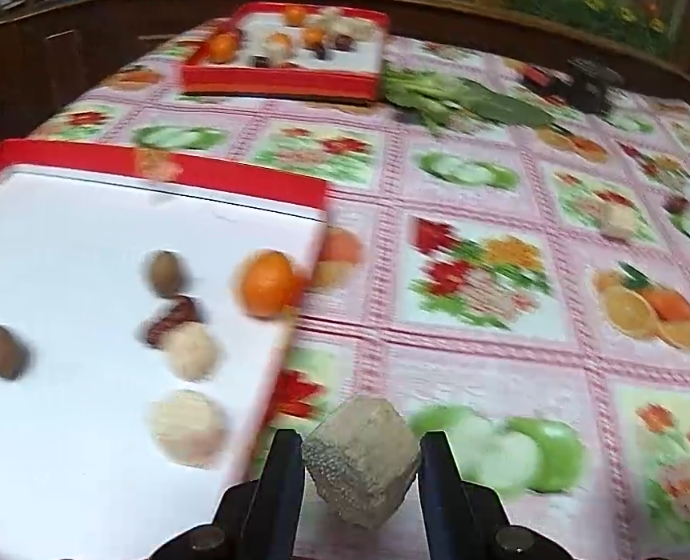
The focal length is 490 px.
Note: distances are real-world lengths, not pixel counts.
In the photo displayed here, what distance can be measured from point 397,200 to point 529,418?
182mm

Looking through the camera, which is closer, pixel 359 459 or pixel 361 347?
pixel 359 459

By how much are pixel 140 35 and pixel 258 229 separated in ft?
4.263

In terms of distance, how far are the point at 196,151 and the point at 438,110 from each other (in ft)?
0.692

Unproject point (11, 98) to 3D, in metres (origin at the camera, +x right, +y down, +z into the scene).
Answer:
(-1.022, -0.579, 1.192)

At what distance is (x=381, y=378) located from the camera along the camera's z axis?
0.228m

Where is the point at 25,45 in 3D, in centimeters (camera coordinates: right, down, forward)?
(-94.0, -71.0, 111.1)

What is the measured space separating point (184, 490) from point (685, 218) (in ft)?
1.552

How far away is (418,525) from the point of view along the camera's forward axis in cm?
17.4

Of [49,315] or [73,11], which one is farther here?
[73,11]

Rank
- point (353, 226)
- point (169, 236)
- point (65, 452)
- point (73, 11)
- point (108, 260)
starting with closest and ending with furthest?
point (65, 452)
point (108, 260)
point (169, 236)
point (353, 226)
point (73, 11)

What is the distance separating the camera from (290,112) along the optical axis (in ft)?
1.454

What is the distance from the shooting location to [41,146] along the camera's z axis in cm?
31.2

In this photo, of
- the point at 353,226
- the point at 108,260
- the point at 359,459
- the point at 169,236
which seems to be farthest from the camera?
the point at 353,226

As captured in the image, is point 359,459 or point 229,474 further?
point 229,474

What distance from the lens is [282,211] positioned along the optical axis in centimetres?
31.2

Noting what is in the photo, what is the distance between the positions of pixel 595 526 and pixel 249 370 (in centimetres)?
17.2

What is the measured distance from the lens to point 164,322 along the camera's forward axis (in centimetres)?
21.6

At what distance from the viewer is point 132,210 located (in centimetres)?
29.9

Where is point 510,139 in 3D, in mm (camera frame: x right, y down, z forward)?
(158, -138, 446)

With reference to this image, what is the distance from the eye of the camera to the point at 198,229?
293 mm

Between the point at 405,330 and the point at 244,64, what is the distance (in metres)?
0.411

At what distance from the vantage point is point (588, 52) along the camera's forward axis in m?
1.176
